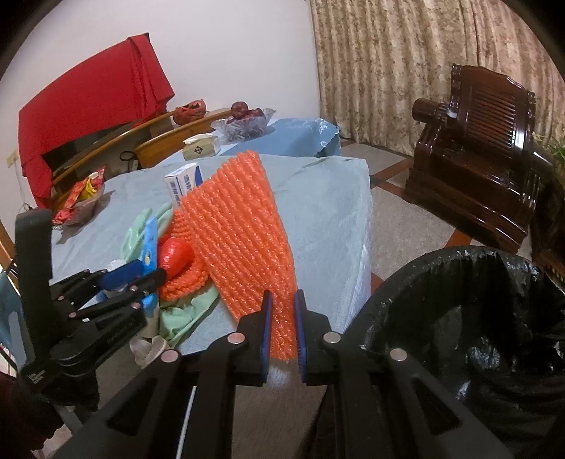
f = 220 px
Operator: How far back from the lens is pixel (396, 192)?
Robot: About 125.0 cm.
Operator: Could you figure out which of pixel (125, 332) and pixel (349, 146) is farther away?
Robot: Pixel (349, 146), I'd say.
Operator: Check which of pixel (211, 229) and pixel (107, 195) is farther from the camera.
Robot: The farther one is pixel (107, 195).
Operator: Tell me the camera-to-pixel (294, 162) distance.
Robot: That's 48.2 cm.
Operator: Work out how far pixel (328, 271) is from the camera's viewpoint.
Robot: Maybe 21.7 cm.
